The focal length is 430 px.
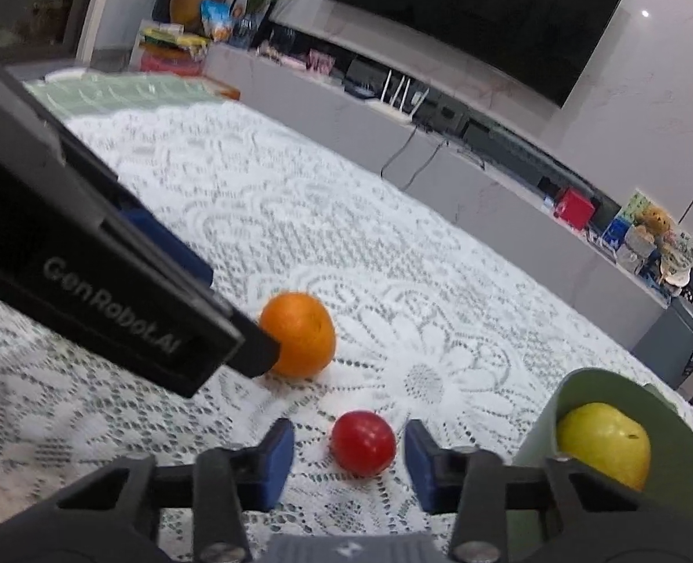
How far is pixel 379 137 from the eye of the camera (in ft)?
5.627

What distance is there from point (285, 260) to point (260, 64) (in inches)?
73.24

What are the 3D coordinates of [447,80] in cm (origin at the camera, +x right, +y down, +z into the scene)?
(43.9, -90.1, 175.1)

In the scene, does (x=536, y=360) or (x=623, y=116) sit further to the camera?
(x=623, y=116)

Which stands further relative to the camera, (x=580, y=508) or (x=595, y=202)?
(x=595, y=202)

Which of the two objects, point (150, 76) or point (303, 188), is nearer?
point (303, 188)

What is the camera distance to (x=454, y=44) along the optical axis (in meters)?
1.607

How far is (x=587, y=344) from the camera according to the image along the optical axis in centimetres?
44.0

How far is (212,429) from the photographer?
0.606ft

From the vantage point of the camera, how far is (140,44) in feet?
6.287

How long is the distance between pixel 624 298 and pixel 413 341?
5.106 feet

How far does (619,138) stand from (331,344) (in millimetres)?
1824

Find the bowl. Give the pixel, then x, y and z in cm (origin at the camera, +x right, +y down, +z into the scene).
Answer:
[665, 429], at (20.5, 8.9, 21.1)

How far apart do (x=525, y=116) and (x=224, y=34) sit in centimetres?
151.7

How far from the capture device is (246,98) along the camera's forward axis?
1937 millimetres

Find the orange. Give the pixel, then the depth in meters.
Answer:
(300, 334), 0.214 meters

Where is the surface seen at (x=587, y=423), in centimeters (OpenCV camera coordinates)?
(12.1, 6.8, 18.5)

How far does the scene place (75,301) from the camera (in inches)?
2.63

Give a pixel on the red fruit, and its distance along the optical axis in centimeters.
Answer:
(363,442), 18.7 centimeters

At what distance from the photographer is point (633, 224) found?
60.57 inches
